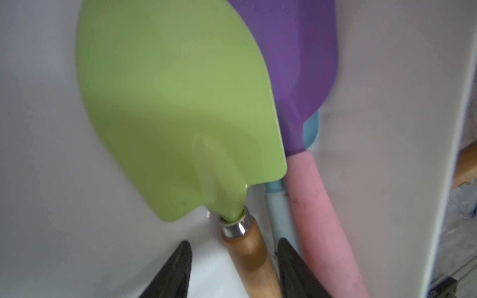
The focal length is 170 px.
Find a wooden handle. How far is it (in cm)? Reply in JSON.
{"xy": [247, 248], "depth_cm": 9.1}
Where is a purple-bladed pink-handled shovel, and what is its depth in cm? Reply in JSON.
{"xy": [292, 27], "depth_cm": 8.3}
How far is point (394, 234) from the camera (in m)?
0.07
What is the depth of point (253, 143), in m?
0.07
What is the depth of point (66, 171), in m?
0.07
